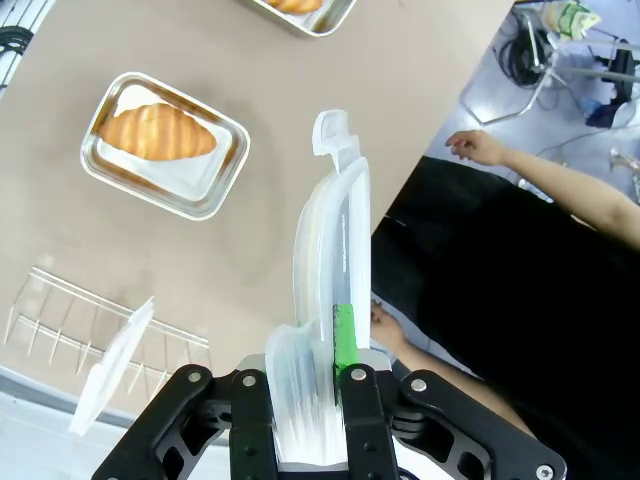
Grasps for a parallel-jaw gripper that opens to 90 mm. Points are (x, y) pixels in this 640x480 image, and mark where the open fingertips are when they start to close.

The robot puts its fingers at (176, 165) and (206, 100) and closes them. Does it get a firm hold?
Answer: Yes

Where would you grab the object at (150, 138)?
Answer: [[172, 163], [197, 96]]

